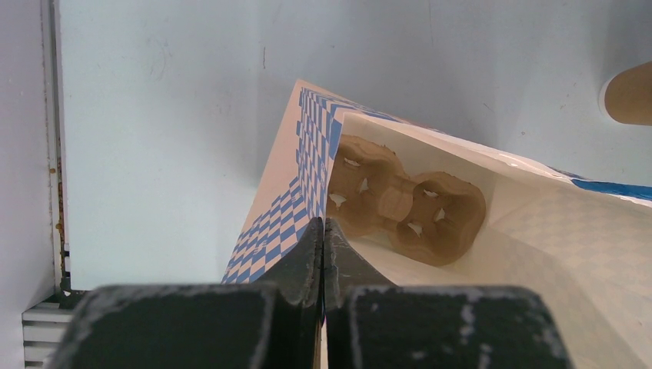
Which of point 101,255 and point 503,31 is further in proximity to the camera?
point 101,255

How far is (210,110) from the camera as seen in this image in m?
0.408

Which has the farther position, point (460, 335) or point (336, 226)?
point (336, 226)

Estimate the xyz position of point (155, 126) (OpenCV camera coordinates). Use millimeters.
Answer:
(-215, -74, 409)

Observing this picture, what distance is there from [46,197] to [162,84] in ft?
0.792

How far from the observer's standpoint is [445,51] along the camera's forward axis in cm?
40.4

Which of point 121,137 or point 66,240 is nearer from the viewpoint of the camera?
point 121,137

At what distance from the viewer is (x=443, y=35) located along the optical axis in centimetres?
40.1

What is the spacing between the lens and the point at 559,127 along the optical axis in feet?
1.375

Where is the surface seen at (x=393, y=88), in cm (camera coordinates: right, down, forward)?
(8.1, -12.0, 40.9)

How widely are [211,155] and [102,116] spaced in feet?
0.463

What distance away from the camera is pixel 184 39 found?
15.57 inches

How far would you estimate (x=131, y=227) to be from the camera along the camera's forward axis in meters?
0.428

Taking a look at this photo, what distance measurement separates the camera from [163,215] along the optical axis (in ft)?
1.399

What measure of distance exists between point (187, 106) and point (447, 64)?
12.76 inches

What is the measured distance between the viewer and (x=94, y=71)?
0.399 metres

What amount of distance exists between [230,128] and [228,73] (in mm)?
67

